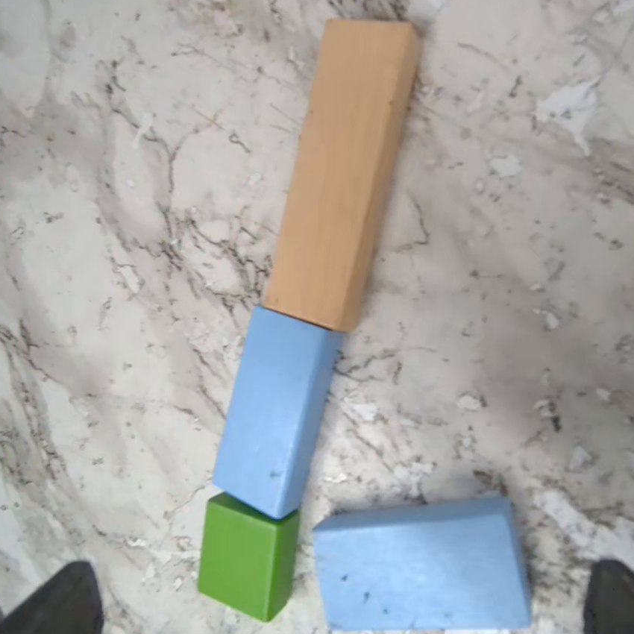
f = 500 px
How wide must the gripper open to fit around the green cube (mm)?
32 millimeters
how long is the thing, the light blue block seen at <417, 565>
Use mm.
61 millimeters
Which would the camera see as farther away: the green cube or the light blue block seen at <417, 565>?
the green cube
